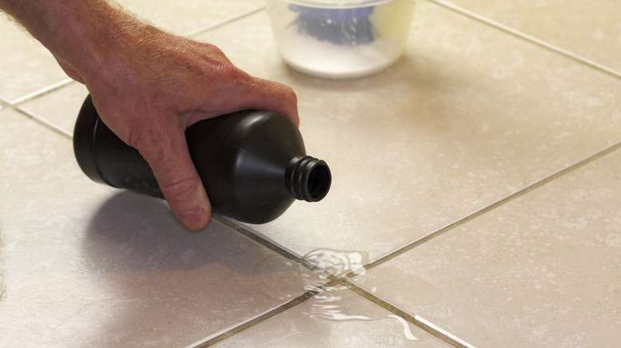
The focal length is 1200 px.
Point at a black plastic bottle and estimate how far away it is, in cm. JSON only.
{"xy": [221, 160], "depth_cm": 80.5}
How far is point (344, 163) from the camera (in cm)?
94.5
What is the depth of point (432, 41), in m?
1.15
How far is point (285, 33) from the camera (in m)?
1.07
